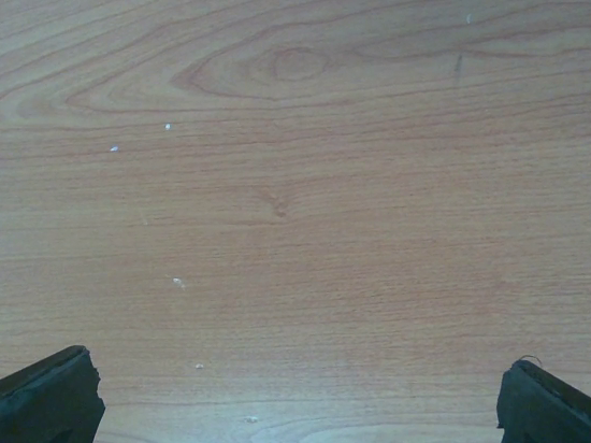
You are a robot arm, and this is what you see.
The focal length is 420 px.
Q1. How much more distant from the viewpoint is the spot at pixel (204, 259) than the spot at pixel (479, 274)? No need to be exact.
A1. Roughly 3 cm.

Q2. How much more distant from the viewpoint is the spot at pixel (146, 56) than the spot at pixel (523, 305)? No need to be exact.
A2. Roughly 5 cm.

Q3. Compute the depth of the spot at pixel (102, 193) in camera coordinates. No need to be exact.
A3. Roughly 24 cm.

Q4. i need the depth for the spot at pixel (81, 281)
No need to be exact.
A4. Roughly 24 cm.

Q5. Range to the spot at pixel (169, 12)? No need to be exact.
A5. Roughly 23 cm.

